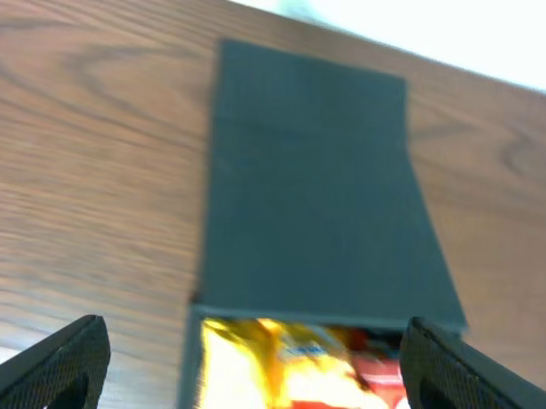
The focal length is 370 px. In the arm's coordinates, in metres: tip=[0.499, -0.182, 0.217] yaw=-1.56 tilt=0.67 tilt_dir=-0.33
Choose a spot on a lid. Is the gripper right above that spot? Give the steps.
Lid: pixel (323, 251)
Where the gripper would land: (181, 289)
Offset right in the image: about 0.098 m
Offset up in the image: about 0.031 m
Image right, in the arm's axes = (cos(yaw), sin(yaw)) = (cos(-1.56), sin(-1.56)) = (0.011, -1.000)
Image up, in the arm's axes = (-sin(yaw), cos(yaw)) = (1.000, 0.011)
Move = offset right * image right + offset up * image up = 0.098 * (0.011, -1.000) + 0.031 * (1.000, 0.011) = (0.032, -0.098) m
Target = tip + move = (0.499, -0.182) + (0.032, -0.098) = (0.531, -0.280) m
Distance to move = sqrt(0.032^2 + (-0.098)^2) = 0.103 m
Lined up (within 0.02 m)? 0.103 >= 0.02, so no
